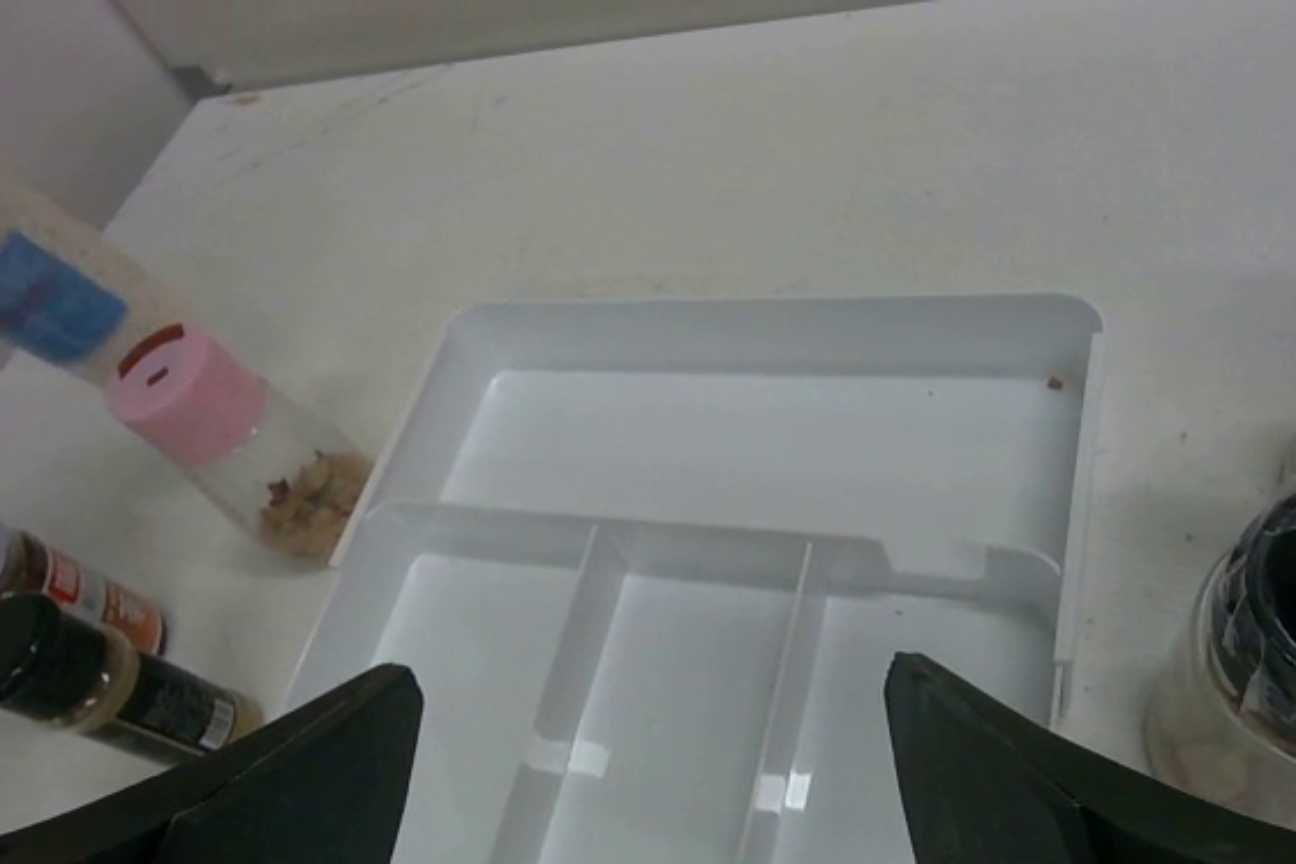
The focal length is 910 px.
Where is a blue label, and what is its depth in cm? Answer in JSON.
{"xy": [26, 299], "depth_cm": 34.5}
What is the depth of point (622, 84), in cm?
52.4
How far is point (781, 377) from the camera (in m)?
0.379
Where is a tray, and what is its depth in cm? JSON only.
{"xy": [659, 530], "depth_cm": 32.4}
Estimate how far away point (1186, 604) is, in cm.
28.8
